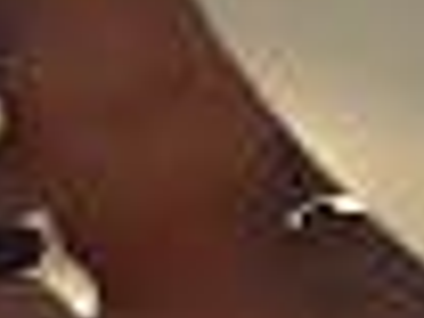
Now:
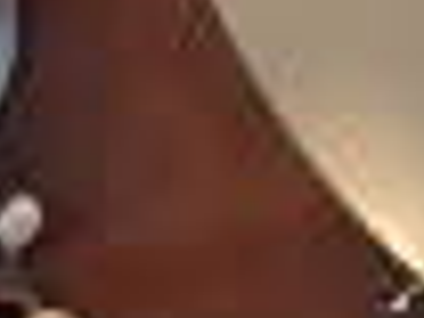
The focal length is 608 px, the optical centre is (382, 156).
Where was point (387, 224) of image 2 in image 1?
[265, 70]
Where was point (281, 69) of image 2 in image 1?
out of view
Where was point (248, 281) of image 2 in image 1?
[148, 178]
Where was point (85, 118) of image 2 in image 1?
out of view
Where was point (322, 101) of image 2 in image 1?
out of view
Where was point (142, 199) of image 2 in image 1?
[52, 80]
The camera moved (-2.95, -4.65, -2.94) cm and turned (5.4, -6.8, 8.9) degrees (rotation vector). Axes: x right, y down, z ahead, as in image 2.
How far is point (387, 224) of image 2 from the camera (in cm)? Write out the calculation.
Match in image 1: (265, 70)
Lens distortion: small
Without the rotation = (265, 70) rotated by (-5.4, 6.8, -8.9) degrees = (332, 142)
Disparity in y = 142 - 224 = -82 px
Pixels from centre = 142 - 156 = -14 px
Depth = (focal length * move down - pixels from centre * move ahead) / disparity = (608 * (-4.65) - (-14) * (-2.94)) / (-82) = (-2827.2 - 41.16) / (-82) = -2868.36 / (-82) = 35.0 cm
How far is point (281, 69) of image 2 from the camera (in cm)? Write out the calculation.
Match in image 1: out of view, so can't triangulate
Estimated depth ~ 34.4 cm
